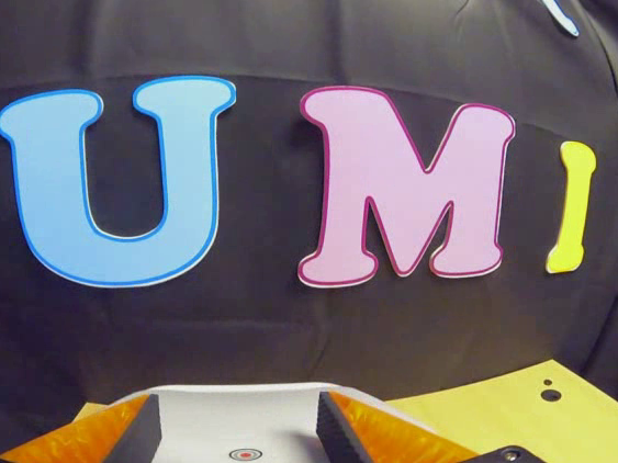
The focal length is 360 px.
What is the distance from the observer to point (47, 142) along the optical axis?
13.91 inches

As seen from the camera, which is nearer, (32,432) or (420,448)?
(420,448)

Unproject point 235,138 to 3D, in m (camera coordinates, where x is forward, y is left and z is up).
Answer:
(0.423, 0.089, 0.134)

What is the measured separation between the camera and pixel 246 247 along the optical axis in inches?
18.10

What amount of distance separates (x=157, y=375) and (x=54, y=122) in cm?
46.8

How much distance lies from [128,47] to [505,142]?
0.591m

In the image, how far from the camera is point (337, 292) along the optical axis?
0.511m

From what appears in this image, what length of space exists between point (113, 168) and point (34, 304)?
0.906 feet

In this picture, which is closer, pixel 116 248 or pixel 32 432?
pixel 116 248

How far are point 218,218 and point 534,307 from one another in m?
0.662

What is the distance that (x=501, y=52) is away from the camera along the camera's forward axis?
480mm

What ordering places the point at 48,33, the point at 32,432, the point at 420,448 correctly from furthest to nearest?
the point at 32,432
the point at 48,33
the point at 420,448

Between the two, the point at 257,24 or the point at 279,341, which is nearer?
the point at 257,24

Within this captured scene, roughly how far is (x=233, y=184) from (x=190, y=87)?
155mm

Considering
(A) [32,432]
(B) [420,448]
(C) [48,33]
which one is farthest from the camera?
(A) [32,432]

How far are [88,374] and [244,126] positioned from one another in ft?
1.679

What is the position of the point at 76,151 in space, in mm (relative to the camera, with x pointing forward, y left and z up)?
(367, 292, 123)

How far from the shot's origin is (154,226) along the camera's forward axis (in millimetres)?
415

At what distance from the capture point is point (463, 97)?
1.571 ft

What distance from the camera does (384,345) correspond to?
0.564 metres

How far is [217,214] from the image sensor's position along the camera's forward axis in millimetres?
437

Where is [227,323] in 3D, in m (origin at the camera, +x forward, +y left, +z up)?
(0.484, 0.115, -0.152)

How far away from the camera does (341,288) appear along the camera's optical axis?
1.677 feet
